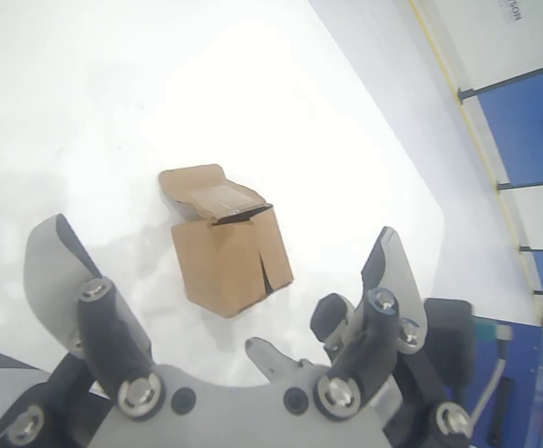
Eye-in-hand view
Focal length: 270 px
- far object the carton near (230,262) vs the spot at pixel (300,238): the spot at pixel (300,238)
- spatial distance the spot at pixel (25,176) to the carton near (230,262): 18.7 cm
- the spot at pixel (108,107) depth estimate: 23.8 cm
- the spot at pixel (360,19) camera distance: 178.5 cm
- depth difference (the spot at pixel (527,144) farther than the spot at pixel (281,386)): 266.3 cm
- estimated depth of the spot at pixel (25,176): 19.5 cm
